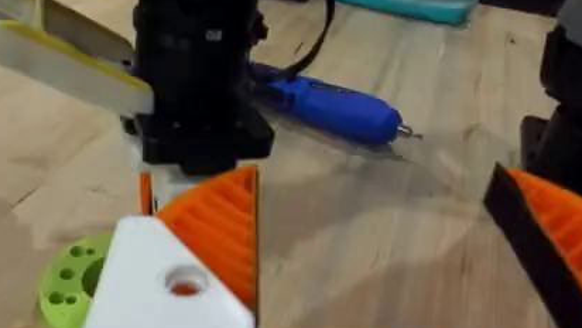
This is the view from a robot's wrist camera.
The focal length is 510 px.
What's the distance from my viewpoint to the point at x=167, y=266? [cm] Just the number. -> 10.9
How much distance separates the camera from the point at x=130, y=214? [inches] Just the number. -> 15.5
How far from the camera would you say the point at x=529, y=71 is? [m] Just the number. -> 0.695
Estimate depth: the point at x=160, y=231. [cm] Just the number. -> 12.1
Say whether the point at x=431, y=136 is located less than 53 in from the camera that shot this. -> Yes.
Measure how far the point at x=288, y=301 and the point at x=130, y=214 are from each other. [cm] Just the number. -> 14.2
